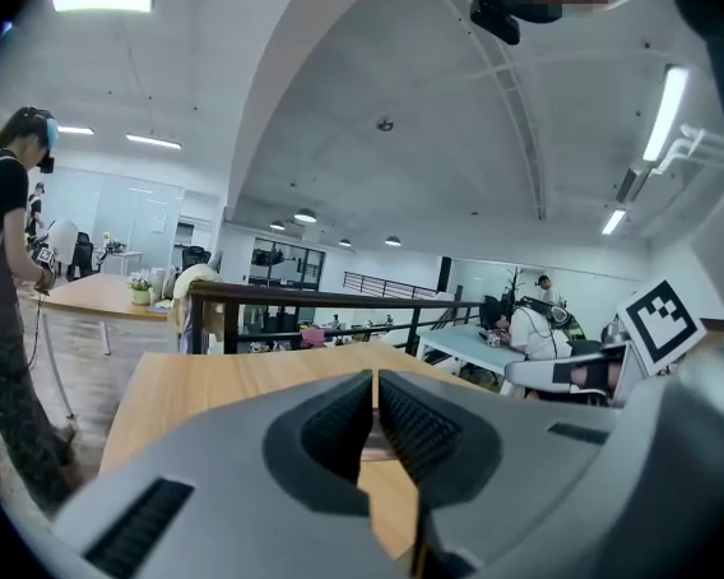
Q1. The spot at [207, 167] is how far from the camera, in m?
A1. Maybe 3.39 m.

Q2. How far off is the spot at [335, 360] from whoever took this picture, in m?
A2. It's roughly 0.87 m from the lens.

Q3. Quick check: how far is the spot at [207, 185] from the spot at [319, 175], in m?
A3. I'd say 2.86 m.

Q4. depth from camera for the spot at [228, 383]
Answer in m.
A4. Roughly 0.52 m.

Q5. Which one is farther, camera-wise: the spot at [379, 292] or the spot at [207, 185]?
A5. That's the spot at [379, 292].

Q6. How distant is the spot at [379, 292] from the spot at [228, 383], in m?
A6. It comes to 6.86 m.

